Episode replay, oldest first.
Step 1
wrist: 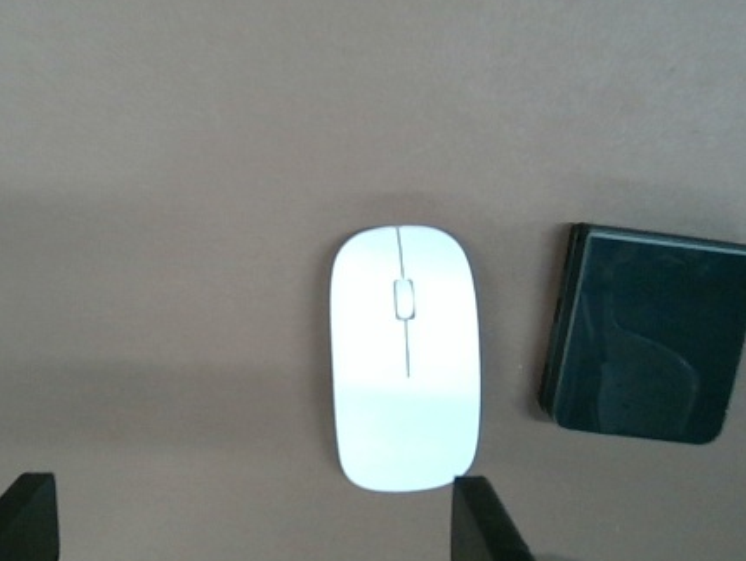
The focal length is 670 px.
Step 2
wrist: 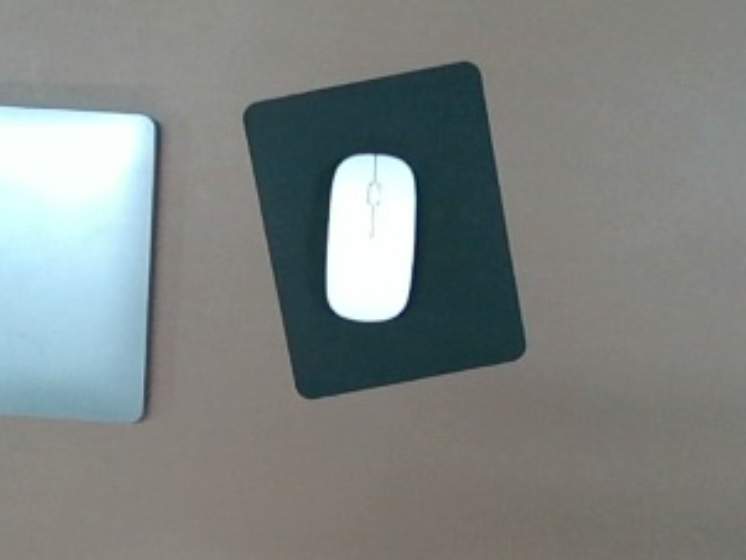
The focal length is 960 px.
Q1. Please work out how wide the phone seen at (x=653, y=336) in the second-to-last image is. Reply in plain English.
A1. About 0.076 metres, judging by the image.

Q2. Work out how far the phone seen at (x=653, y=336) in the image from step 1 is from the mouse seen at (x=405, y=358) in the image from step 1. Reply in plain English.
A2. About 0.104 metres.

